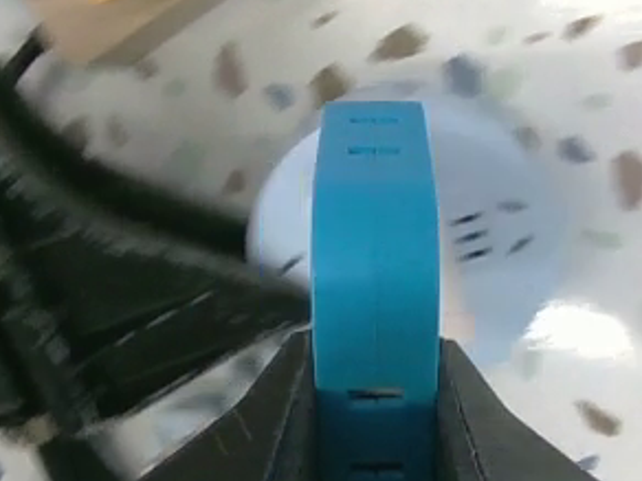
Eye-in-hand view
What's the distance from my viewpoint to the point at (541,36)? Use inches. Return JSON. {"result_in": 11.4}
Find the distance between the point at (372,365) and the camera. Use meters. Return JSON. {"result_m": 0.114}
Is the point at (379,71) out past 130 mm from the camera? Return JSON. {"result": true}
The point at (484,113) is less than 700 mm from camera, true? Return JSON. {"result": true}
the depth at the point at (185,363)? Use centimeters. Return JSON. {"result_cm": 27.8}
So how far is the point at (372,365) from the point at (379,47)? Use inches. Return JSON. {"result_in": 8.4}
